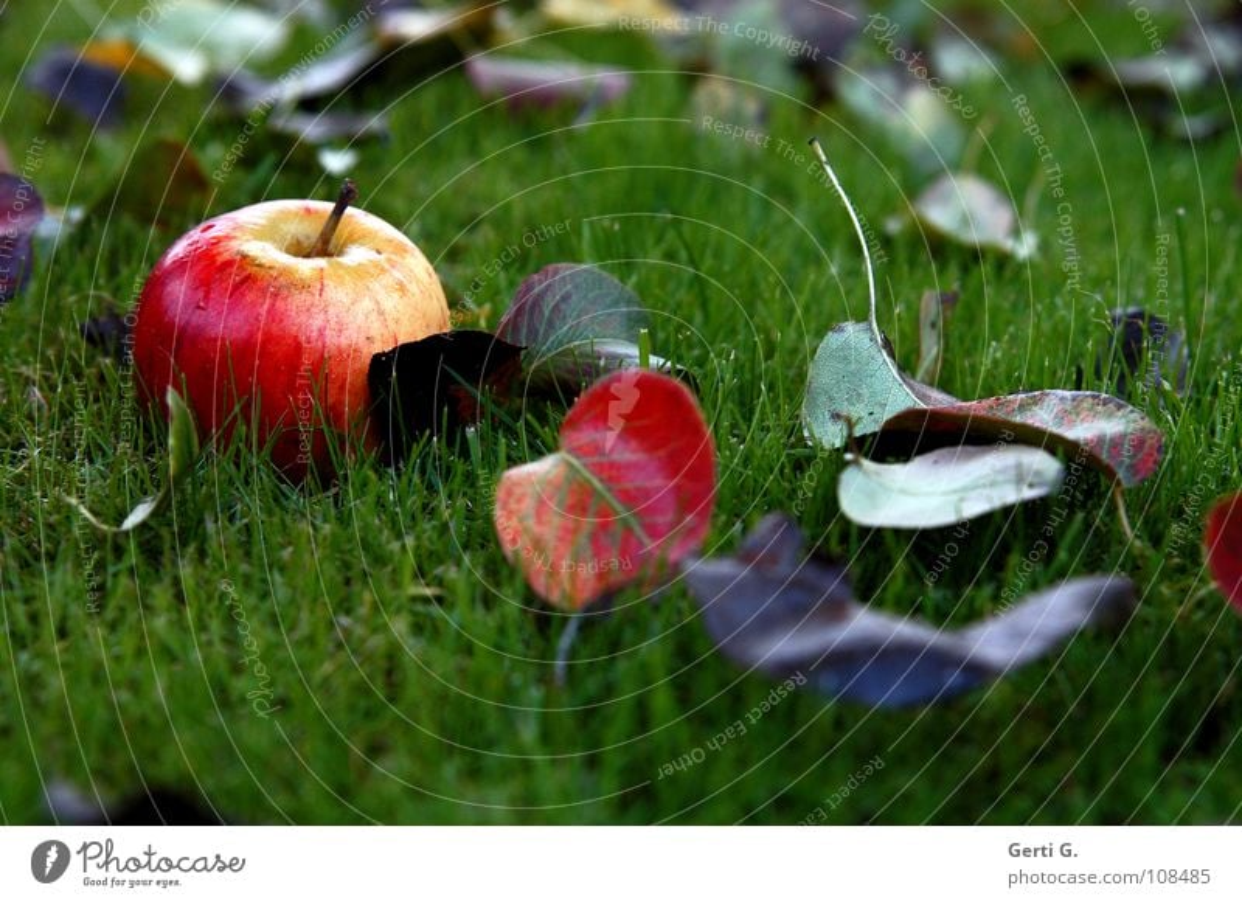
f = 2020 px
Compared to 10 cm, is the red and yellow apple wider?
No.
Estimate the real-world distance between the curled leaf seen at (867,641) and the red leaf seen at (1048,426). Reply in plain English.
The distance is about 7.9 cm.
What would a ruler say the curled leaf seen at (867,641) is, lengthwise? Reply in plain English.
around 8.0 cm
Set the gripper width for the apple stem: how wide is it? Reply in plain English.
Around 0.3 cm across.
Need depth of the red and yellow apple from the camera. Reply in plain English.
43.7 cm.
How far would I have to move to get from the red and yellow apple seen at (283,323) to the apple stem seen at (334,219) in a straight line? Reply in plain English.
They're about 3.3 cm apart.
